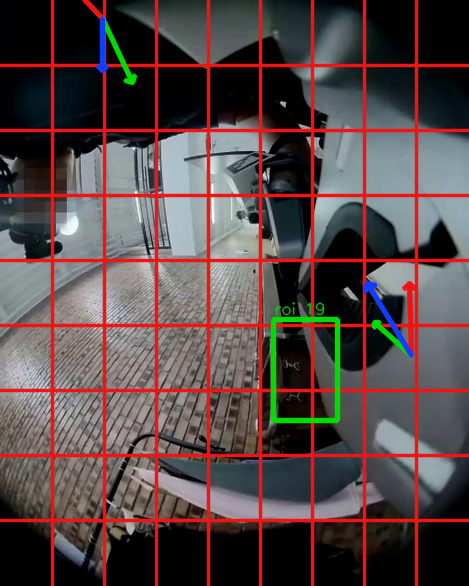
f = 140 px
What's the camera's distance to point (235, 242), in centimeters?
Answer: 447.2 cm
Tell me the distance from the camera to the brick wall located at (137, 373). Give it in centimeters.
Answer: 77.2 cm
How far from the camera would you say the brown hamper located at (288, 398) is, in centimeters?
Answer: 32.8 cm
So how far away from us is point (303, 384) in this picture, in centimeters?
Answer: 36.5 cm
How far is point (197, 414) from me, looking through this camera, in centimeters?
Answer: 59.8 cm
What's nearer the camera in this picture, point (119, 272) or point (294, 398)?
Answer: point (294, 398)
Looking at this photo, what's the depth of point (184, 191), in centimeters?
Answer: 240.0 cm
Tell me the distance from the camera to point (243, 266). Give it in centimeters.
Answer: 249.3 cm
